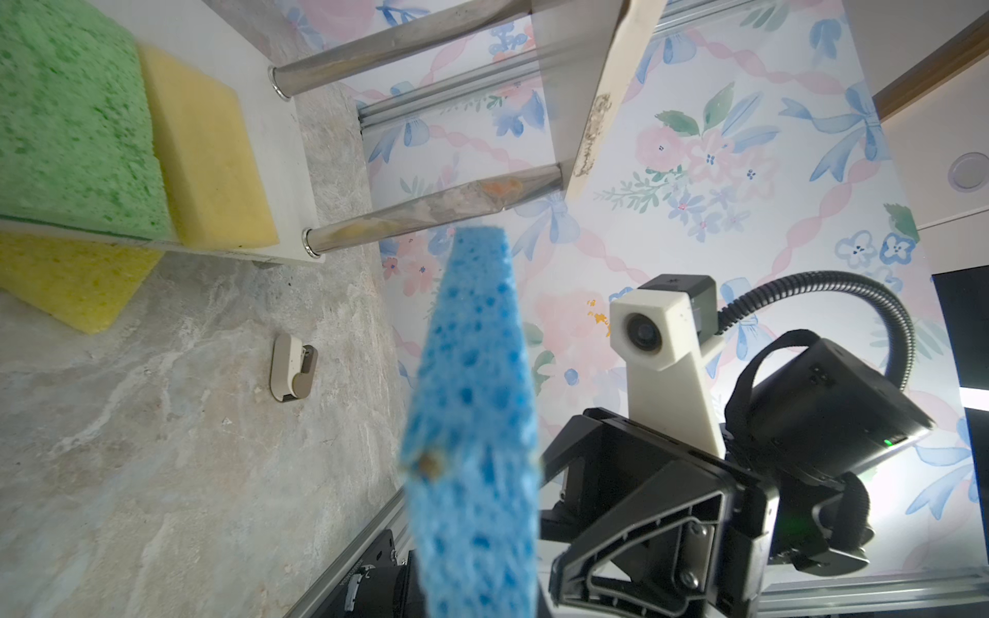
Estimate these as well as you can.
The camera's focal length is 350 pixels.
What is the forward (approach-axis) distance from the jaw tips to the small grey clip near (291,367)? I need it in mm. Just the number.
242
Would you say the small grey clip near (291,367) is left or right of the gripper?
left
